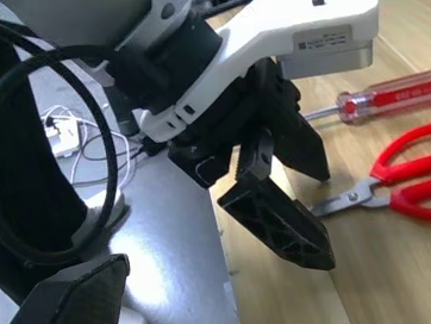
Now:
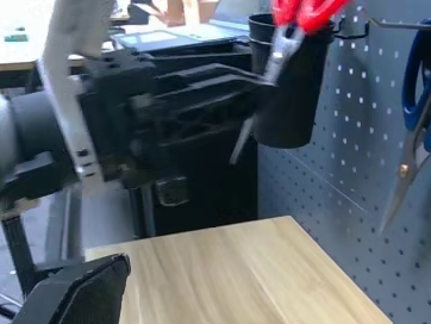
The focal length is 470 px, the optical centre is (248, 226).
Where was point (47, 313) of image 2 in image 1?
on the gripper
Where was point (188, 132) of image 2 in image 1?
out of view
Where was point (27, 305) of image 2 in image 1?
on the gripper
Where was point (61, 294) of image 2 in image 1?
on the gripper
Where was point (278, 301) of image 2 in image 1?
[400, 50]
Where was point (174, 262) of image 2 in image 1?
hidden
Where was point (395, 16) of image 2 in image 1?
out of view
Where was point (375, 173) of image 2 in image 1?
out of view
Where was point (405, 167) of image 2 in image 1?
out of view
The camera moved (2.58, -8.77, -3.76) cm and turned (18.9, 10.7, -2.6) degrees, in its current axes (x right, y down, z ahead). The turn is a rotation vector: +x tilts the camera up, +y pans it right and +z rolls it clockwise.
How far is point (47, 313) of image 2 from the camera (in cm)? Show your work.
In image 1: it moves with the camera, so can't triangulate
Depth ~ 7.3 cm
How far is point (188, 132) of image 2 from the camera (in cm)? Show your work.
In image 1: out of view, so can't triangulate
Depth ~ 24.6 cm
